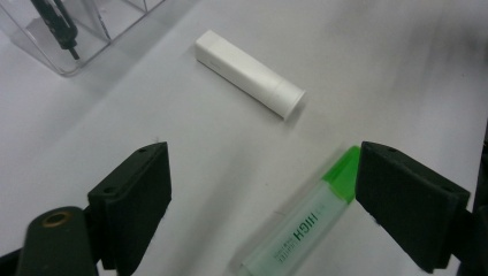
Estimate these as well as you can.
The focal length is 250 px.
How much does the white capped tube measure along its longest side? Approx. 3.5 inches
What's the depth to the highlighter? Approx. 5.9 inches
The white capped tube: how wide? Approx. 0.9 inches
